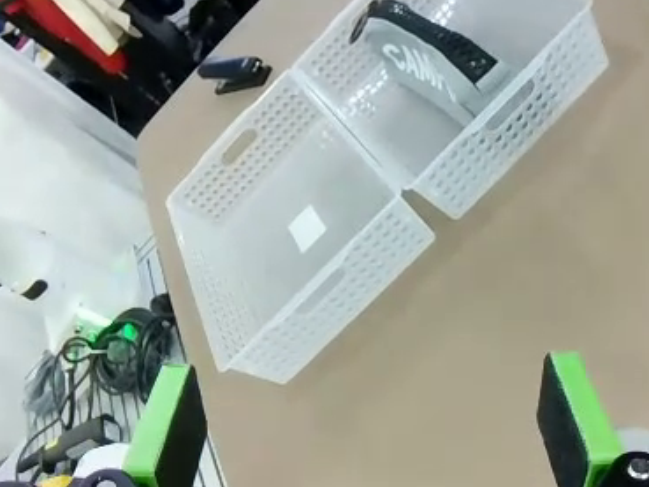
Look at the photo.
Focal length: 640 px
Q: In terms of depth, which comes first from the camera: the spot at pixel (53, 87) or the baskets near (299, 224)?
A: The baskets near (299, 224)
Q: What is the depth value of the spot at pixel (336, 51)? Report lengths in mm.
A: 692 millimeters
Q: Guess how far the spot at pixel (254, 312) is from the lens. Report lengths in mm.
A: 644 millimeters
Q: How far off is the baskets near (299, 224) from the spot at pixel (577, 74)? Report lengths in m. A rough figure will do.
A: 0.32 meters
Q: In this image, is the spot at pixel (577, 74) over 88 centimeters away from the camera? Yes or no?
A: No
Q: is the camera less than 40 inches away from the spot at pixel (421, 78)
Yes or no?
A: Yes
